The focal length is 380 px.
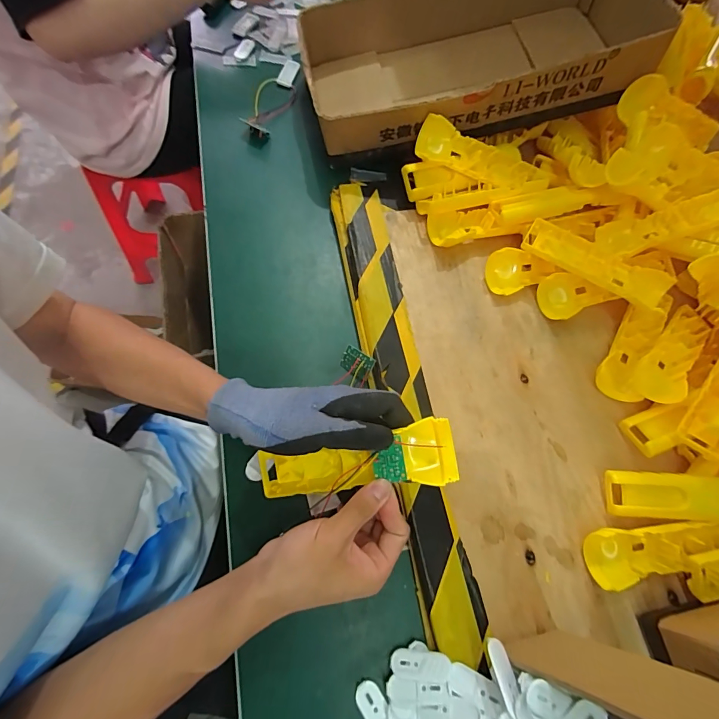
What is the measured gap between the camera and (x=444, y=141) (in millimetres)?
462

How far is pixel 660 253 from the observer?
45.4cm

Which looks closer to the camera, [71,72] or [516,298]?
[516,298]

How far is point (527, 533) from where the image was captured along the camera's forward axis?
14.00 inches

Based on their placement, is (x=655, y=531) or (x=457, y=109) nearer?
(x=655, y=531)

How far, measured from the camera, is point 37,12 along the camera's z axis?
0.499m

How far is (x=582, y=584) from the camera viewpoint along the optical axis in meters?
0.345

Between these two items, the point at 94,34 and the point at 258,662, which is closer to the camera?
the point at 258,662

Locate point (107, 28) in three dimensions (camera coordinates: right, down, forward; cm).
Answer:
(-34.6, -45.4, 52.2)

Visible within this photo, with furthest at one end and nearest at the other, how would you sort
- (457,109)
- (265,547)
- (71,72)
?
(71,72), (457,109), (265,547)

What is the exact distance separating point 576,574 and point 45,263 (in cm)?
53.0

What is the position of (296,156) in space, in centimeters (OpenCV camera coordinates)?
(-8.6, -27.5, 51.6)

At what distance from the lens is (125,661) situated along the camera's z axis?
0.281 metres

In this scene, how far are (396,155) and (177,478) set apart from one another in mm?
478

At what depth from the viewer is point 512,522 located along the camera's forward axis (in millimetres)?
358

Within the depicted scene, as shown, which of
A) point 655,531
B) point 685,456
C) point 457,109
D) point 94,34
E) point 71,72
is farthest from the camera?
point 71,72

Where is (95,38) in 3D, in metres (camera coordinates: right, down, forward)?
(-0.368, -0.448, 0.531)

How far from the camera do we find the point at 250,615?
27.0 cm

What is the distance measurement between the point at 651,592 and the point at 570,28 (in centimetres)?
73.0

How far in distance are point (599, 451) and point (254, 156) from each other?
0.551 metres

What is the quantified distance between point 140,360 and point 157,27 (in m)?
0.519

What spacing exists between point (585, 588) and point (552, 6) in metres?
0.755

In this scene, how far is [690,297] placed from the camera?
18.84 inches
